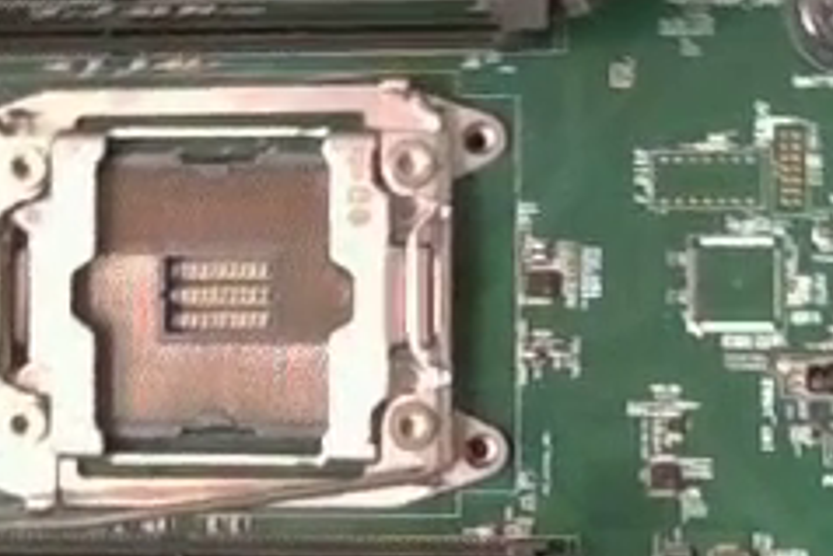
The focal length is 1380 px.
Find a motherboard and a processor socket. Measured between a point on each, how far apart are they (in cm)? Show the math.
Motherboard: at (54, 309), depth ~ 24.9 cm
Processor socket: at (218, 260), depth ~ 25.1 cm
Offset in the image plane ~ 3.1 cm
Depth offset = 25.1 - 24.9 = 0.2 cm
Distance = sqrt(offset in the image plane**2 + depth offset**2) = sqrt(3.1**2 + 0.2**2) = 3.1 cm
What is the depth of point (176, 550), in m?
0.25
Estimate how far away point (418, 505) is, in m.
0.25
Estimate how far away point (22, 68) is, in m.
0.26
